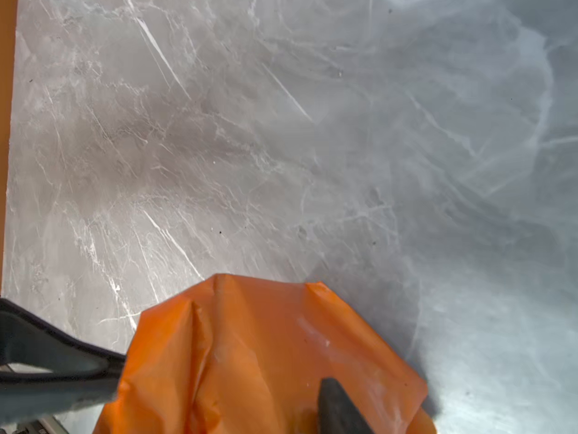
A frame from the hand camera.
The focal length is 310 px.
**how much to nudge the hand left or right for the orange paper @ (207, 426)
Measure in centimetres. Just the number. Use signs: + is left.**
0.9

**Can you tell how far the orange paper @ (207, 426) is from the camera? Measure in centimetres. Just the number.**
7.3

